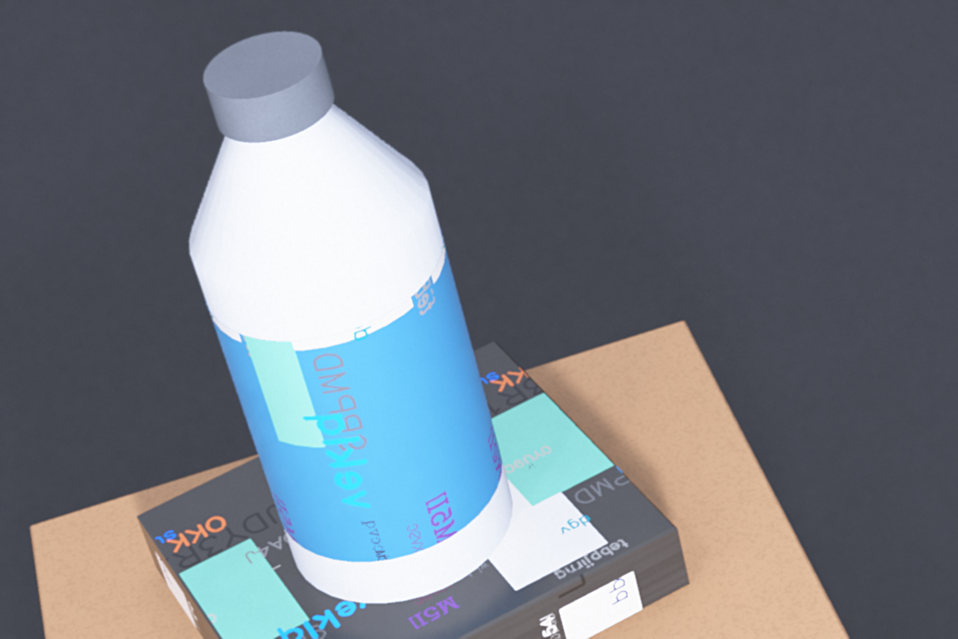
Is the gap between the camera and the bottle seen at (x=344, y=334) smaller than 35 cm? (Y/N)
N

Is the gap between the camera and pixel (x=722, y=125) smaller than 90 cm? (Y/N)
N

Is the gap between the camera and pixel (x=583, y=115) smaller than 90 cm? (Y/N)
N

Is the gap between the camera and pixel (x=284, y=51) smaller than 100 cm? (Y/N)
Y

